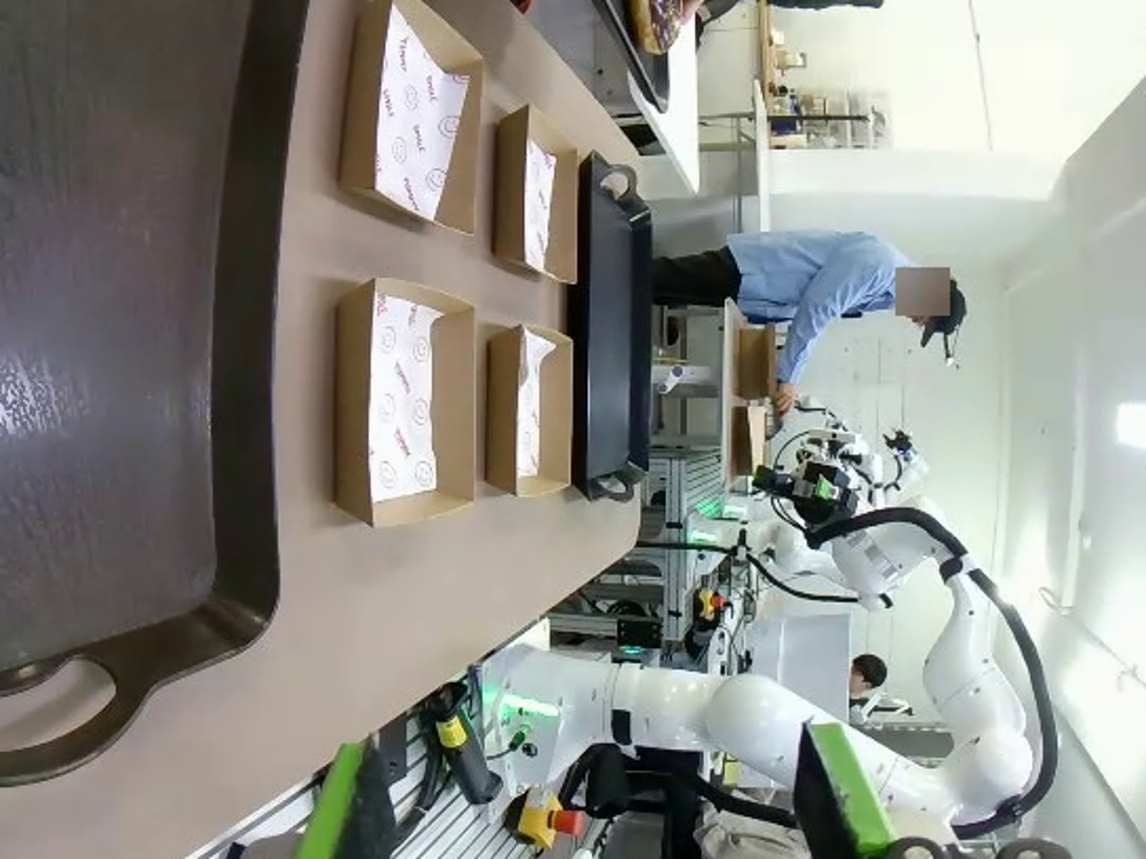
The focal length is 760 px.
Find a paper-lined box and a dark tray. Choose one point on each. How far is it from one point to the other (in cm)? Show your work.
Paper-lined box: pixel (403, 335), depth ≈ 49.6 cm
Dark tray: pixel (622, 304), depth ≈ 94.2 cm
Offset in the image plane ≈ 20.6 cm
Depth offset = 94.2 - 49.6 = 44.6 cm
Distance = √(offset in the image plane² + depth offset²) = √(20.6² + 44.6²) = 49.1 cm
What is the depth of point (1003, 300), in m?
4.434
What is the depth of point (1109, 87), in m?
3.332
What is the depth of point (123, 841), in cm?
26.4
